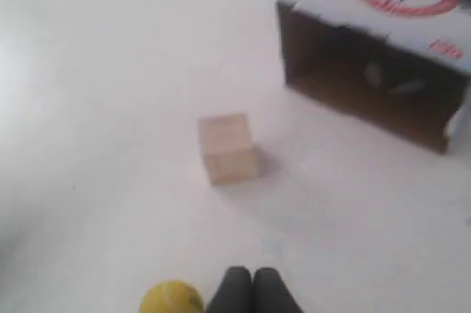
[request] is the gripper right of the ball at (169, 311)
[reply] yep
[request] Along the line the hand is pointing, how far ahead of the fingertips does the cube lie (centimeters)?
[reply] 39.1 centimeters
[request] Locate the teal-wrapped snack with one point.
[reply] not in this picture
